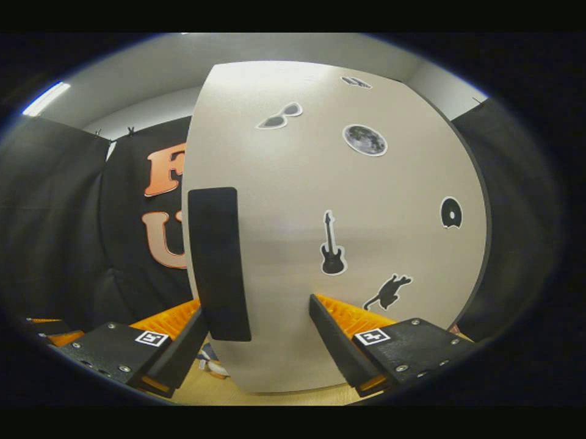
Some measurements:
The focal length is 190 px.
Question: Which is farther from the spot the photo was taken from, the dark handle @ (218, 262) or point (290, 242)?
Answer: point (290, 242)

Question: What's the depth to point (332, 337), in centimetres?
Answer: 8.8

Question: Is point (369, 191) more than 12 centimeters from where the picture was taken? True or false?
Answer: true

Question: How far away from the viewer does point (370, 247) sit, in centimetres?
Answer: 16.4

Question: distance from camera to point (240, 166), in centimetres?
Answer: 15.5

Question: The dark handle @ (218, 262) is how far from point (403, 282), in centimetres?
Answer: 19.5

